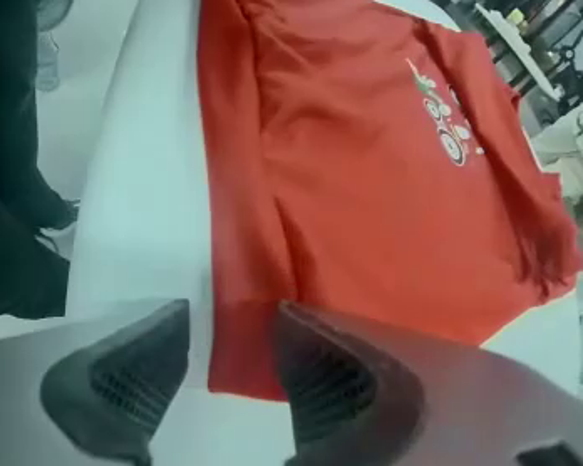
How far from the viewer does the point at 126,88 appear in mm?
118

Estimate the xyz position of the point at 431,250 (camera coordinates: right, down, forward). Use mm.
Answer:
(96, 14, 174)

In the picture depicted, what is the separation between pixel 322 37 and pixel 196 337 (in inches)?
9.51

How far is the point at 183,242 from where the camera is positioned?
4.53 inches

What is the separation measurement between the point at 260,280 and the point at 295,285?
1.8 cm

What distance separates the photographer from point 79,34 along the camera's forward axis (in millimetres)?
763

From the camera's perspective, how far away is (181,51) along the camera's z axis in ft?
0.45

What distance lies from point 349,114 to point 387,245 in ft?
0.30

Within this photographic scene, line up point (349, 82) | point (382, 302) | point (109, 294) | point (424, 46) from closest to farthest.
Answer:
point (109, 294) < point (382, 302) < point (349, 82) < point (424, 46)

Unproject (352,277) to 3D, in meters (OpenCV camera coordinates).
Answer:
(0.034, 0.025, 0.145)

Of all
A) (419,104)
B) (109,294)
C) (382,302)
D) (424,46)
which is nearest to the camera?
(109,294)

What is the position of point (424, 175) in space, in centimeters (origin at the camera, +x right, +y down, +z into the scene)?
(10.3, -4.0, 18.8)

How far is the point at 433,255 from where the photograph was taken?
0.17m

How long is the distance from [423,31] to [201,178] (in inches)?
14.80

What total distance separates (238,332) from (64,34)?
168.7cm

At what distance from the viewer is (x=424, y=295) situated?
164 millimetres

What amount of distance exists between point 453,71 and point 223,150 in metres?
0.33

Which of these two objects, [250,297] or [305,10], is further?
[305,10]

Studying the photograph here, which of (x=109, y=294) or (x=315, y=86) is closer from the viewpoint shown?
(x=109, y=294)

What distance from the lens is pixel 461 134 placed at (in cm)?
23.5

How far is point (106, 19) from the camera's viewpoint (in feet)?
2.75

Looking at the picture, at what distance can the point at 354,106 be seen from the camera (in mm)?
175

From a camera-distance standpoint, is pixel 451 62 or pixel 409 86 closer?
pixel 409 86
